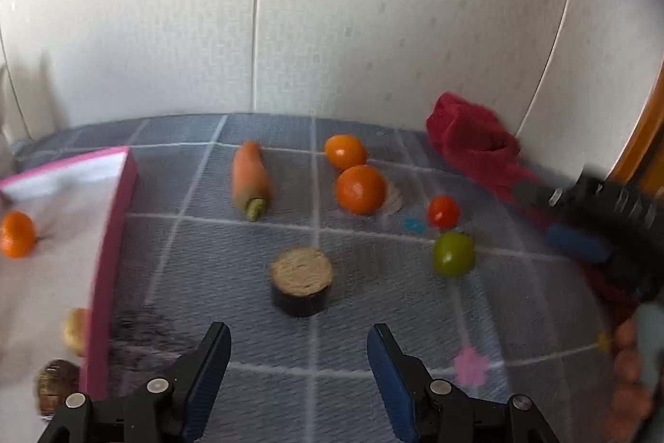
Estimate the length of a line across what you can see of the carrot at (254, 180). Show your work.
Physical span: about 2.9 cm
Opposite edges: (231, 182), (270, 180)
Span in the image = sqrt((270 - 231)^2 + (182 - 180)^2) = 39 px
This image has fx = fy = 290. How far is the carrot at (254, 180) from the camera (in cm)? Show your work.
Depth = focal length * physical span / span in the image = 290 * 2.9 / 39 = 21.6 cm
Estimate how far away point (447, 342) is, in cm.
16.8
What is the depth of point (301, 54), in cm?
27.9
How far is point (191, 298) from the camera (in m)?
0.17
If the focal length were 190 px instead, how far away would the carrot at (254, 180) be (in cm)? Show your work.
Depth = focal length * physical span / span in the image = 190 * 2.9 / 39 = 14.1 cm
